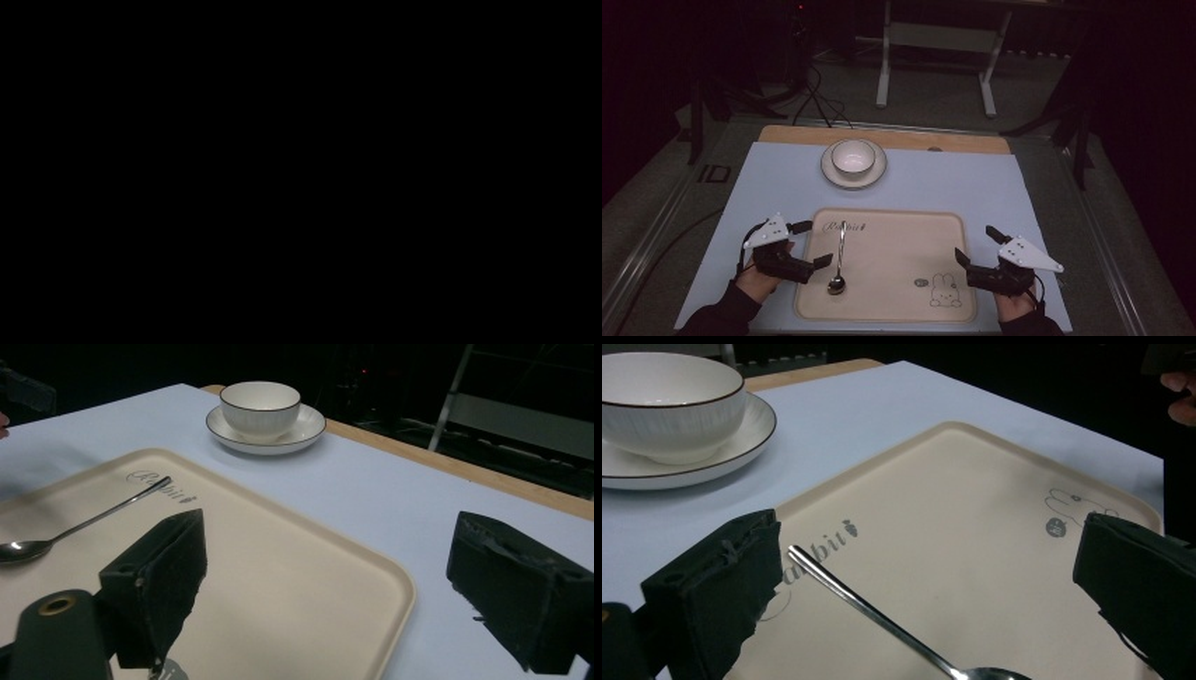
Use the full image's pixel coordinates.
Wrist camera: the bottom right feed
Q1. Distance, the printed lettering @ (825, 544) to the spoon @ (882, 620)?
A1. Around 2.9 inches

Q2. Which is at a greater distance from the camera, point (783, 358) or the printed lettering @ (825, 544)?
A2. Point (783, 358)

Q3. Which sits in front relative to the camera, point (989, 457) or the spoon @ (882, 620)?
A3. The spoon @ (882, 620)

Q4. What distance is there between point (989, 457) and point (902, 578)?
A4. Around 8.9 inches

